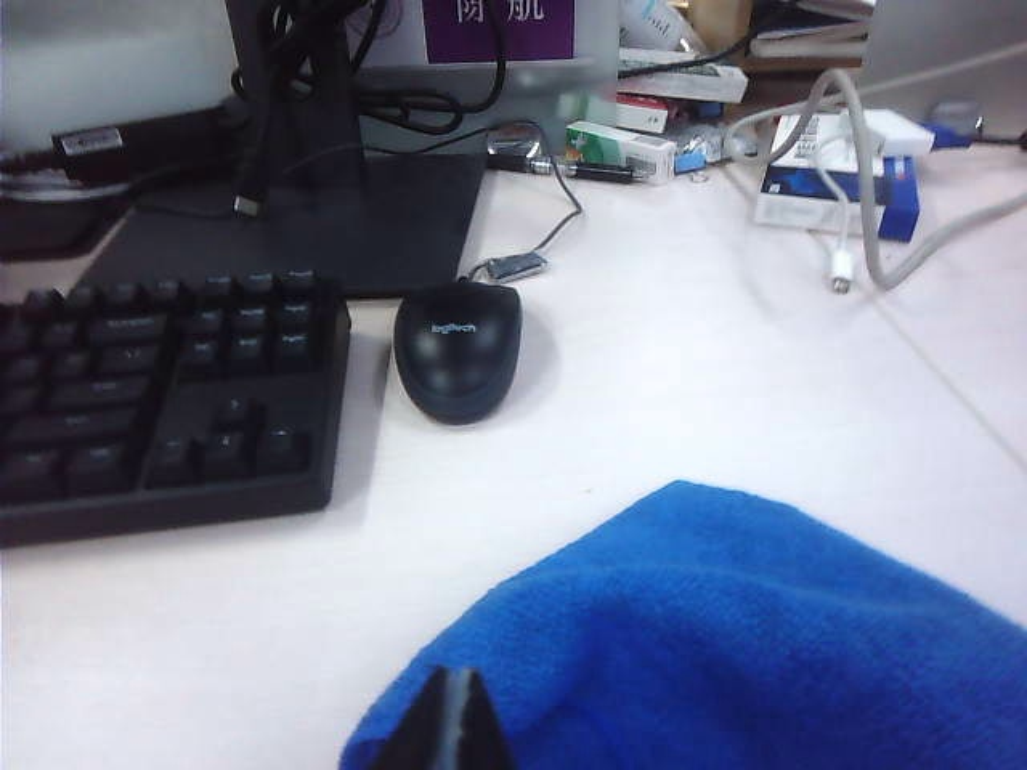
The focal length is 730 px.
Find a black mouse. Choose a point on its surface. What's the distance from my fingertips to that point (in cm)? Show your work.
Where the fingertips would meet: pixel (456, 678), depth ≈ 9.5 cm
Black mouse: pixel (458, 350), depth ≈ 32.4 cm
Forward = object depth - fingertip depth = 32.4 - 9.5 = 22.9 cm
Right of the fingertips ≈ -2.2 cm
Down from the fingertips ≈ -5.4 cm
Total distance = √(forward² + right² + down²) = √(22.9² + (-2.2)² + (-5.4)²) = 23.6 cm
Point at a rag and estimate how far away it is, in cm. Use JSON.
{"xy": [724, 642], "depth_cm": 16.6}
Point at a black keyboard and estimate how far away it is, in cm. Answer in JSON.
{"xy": [159, 393], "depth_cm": 30.6}
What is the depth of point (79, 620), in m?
0.254
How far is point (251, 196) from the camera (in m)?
0.492
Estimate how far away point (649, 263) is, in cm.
45.2
